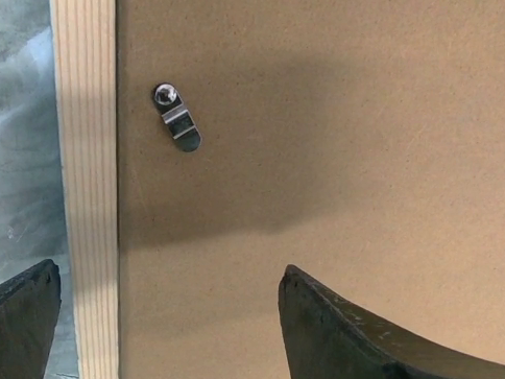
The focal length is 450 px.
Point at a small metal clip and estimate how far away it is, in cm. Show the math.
Position in the image: (165, 95)
Opposite edges: (158, 84), (194, 149)
Size in the image = √((194 - 158)² + (149 - 84)²) = 74 px
Actual size ≈ 2.4 cm
Distance from the camera = focal length × actual size / size in the image = 450 × 2.4 / 74 = 14.6 cm
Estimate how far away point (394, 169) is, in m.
0.18
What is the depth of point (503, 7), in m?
0.15
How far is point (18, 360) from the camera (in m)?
0.11
